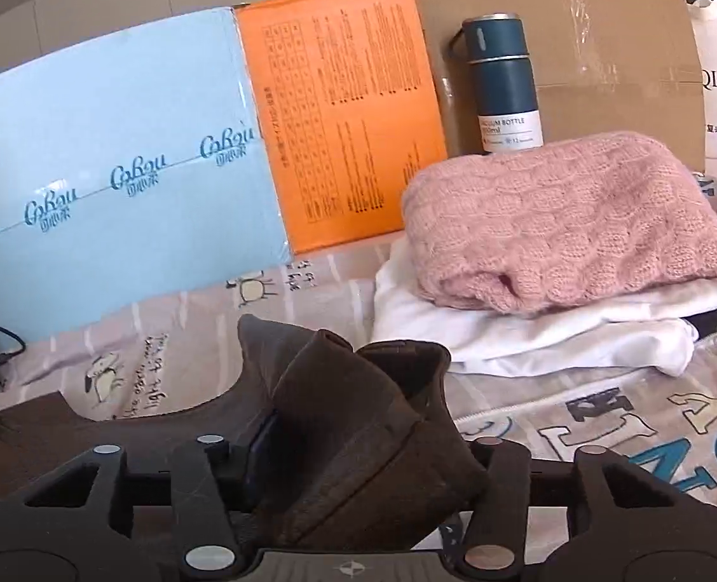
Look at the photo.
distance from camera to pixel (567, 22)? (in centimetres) Pixel (567, 22) sits about 48.1 centimetres away.
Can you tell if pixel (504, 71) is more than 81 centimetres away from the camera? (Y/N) N
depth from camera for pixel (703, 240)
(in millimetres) 226 millimetres or so.
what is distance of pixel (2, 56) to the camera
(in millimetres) I'd say 2885 millimetres.
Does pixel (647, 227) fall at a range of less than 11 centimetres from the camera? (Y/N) N
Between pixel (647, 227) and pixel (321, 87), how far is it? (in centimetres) 36.4 centimetres
